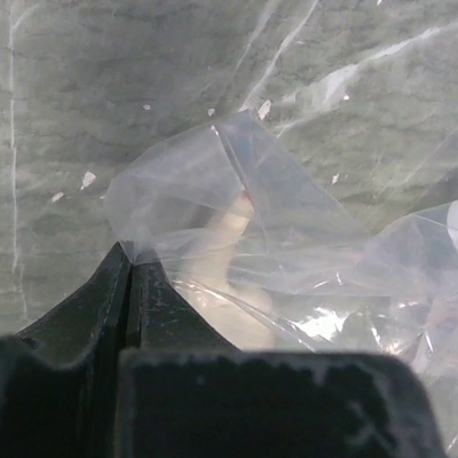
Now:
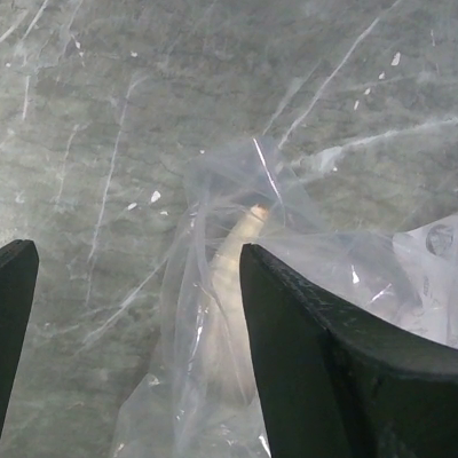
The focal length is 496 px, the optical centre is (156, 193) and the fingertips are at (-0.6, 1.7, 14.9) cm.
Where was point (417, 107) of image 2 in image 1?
out of view
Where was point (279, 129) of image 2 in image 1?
[262, 55]
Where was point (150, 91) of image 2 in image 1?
[46, 29]
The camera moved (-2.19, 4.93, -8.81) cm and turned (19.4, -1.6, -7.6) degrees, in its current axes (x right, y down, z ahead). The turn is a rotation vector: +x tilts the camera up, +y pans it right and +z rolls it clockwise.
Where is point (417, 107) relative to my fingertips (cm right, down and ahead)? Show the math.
Same point in image 1: out of view, so can't triangulate
Depth ≈ 26.5 cm
Right of the camera ≈ 14.1 cm
Down from the camera ≈ -4.6 cm
Offset = (right, down, depth) - fingertips = (14.1, -4.6, 26.5) - (-0.6, 1.7, 14.9) = (14.7, -6.3, 11.6) cm
Between the fingers? no
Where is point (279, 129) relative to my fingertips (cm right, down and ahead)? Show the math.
Same point in image 1: (262, 55)
Lens distortion: small
Corrected for the turn = (262, 55) rotated by (-19.4, 1.6, 7.6) degrees = (279, 241)
Shift in y = 241 - 129 = 112 px
Pixels from centre = 241 - 193 = 48 px
Depth = (focal length * move down - pixels from centre * move ahead) / shift = (496 * 4.93 - 48 * (-8.81)) / 112 = (2445.28 - (-422.88)) / 112 = 2868.16 / 112 = 25.6 cm
Right of the camera = (x - centre x) * depth / focal length = (279 - 156) * 25.6 / 496 = 6.3 cm
Down from the camera = (y - centre y) * depth / focal length = (129 - 193) * 25.6 / 496 = -3.3 cm
Offset = (right, down, depth) - fingertips = (6.3, -3.3, 25.6) - (-0.6, 1.7, 14.9) = (6.9, -5.0, 10.7) cm
Between the fingers? no
